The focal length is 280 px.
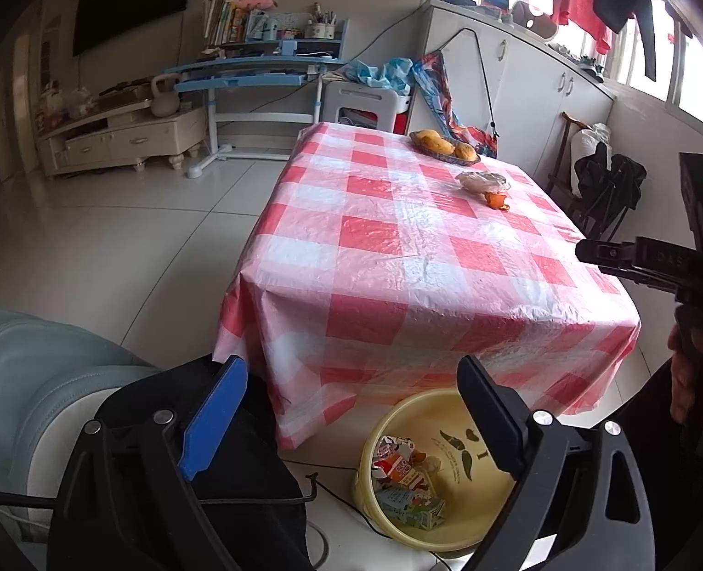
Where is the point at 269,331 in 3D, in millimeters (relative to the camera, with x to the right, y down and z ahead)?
(-65, 37, 217)

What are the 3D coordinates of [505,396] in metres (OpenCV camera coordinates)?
(0.050, 0.036, 0.078)

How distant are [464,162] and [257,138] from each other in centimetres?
141.2

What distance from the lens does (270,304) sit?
0.678 ft

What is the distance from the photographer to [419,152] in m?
0.486

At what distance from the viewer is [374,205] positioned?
1.002 feet

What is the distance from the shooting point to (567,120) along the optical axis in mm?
997

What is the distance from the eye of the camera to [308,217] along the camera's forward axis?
0.867 ft

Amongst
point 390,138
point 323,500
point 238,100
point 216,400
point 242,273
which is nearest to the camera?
point 216,400

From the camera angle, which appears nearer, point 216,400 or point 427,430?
point 216,400

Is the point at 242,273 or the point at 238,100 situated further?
the point at 238,100

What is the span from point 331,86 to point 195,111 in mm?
747

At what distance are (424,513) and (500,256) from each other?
37.4 cm

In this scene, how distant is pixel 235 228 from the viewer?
3.097 feet

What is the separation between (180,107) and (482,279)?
168.0 cm

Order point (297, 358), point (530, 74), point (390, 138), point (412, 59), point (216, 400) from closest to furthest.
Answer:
1. point (216, 400)
2. point (297, 358)
3. point (390, 138)
4. point (530, 74)
5. point (412, 59)

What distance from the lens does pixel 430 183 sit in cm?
38.5

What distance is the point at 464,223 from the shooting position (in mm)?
314

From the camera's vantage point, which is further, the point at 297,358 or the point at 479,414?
the point at 297,358

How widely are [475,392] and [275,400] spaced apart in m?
0.232

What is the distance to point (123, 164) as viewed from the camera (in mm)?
1169

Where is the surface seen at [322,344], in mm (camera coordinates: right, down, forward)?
(-25, 52, 243)

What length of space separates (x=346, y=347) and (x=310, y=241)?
9.6 cm
